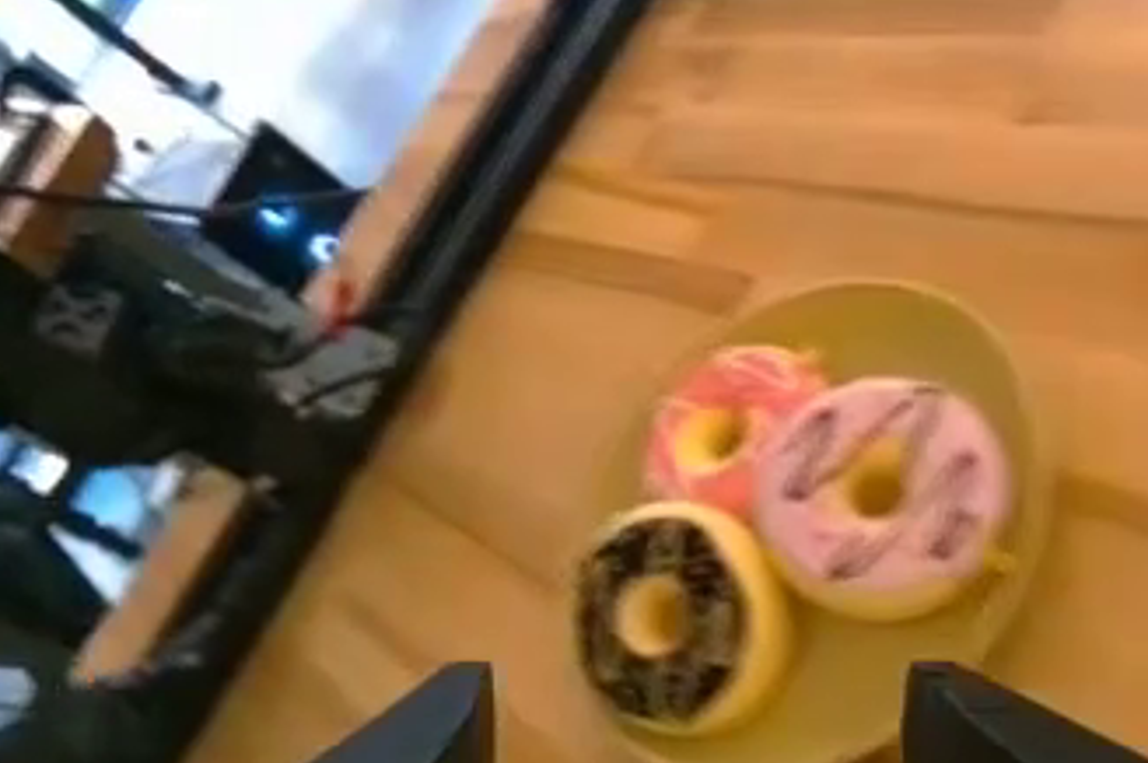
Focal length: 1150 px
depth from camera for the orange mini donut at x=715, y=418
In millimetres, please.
About 448 millimetres

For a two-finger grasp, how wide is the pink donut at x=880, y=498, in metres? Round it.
About 0.08 metres

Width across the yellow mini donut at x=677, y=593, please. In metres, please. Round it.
About 0.08 metres

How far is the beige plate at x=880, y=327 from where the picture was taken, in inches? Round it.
About 17 inches

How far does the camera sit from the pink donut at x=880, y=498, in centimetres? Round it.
About 38 centimetres

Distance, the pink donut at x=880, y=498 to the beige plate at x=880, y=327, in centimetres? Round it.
About 8 centimetres

